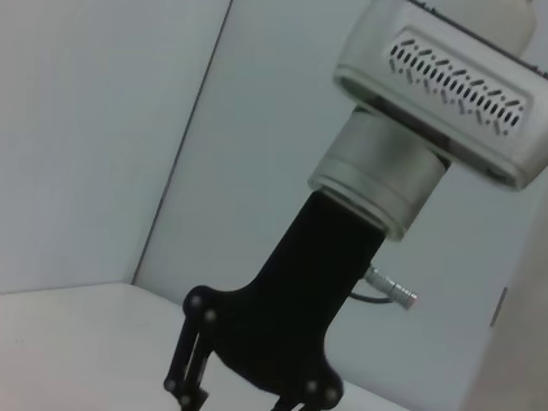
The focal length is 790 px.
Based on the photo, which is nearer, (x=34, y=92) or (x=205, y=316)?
(x=205, y=316)

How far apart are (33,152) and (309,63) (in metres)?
0.338

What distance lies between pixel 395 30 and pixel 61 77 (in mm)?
386

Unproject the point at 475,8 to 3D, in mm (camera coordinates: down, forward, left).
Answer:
(-104, 420, -106)

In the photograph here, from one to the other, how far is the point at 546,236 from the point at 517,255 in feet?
3.325

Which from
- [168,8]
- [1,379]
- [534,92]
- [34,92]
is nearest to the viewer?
[534,92]

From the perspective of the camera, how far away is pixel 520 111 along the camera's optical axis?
0.371 m

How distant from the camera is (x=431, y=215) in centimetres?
85.1

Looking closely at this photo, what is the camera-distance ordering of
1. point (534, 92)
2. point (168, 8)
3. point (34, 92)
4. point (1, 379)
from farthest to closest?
point (168, 8) → point (34, 92) → point (1, 379) → point (534, 92)

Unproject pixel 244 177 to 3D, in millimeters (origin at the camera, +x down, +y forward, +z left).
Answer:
(-32, 908, 34)

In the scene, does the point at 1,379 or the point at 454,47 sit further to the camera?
the point at 1,379

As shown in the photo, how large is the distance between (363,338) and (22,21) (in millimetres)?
484

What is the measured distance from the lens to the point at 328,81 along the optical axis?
0.880 m

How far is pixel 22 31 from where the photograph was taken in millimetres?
620

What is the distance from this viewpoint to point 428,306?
854mm

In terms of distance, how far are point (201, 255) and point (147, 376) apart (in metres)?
0.288

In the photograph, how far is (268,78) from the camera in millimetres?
900

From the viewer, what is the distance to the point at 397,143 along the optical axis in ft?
1.314

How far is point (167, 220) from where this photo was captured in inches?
36.80

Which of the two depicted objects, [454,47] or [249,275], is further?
[249,275]

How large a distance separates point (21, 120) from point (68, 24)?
0.090 m

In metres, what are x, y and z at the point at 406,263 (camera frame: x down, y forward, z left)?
(0.063, 0.859, -0.143)

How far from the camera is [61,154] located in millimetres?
725
